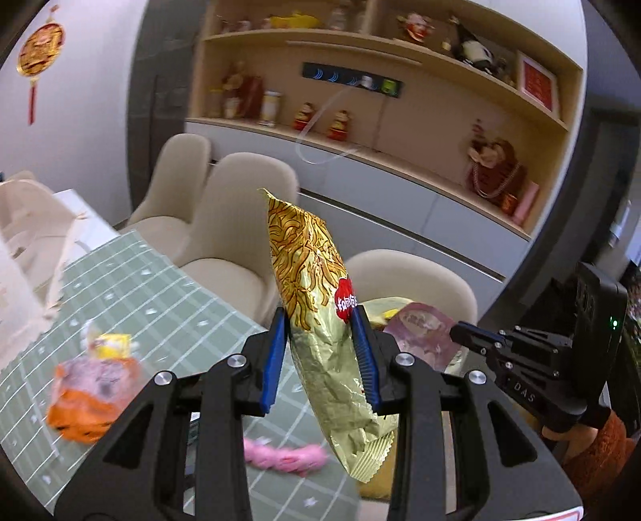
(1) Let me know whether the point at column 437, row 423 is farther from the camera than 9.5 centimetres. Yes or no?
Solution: no
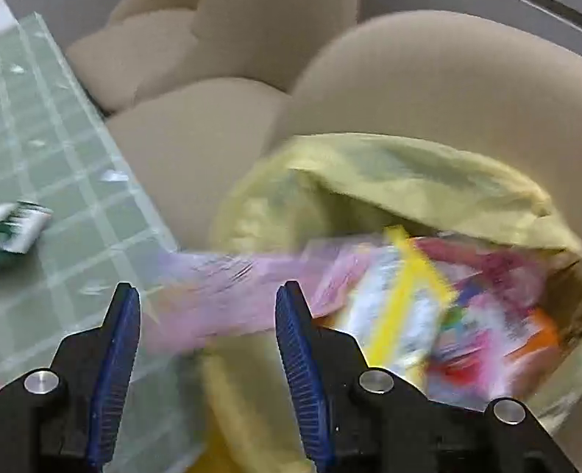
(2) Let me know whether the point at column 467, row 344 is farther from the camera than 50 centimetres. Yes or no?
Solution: no
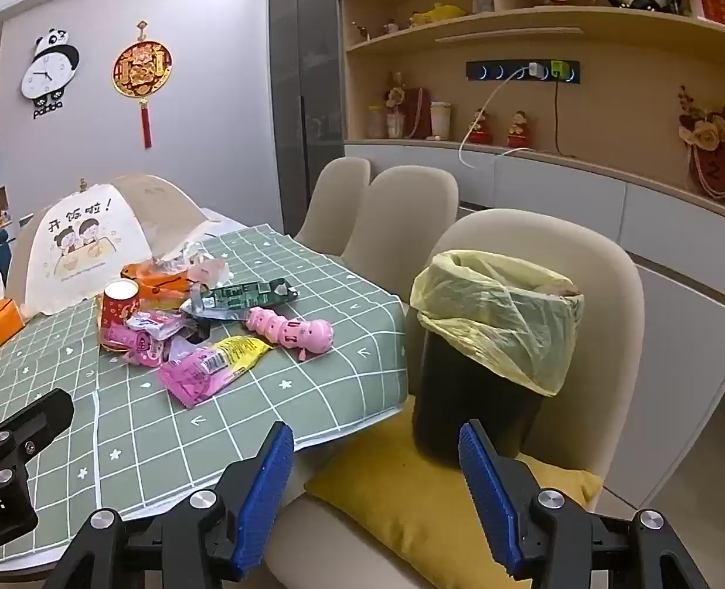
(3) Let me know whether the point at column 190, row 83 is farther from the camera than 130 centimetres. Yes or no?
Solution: yes
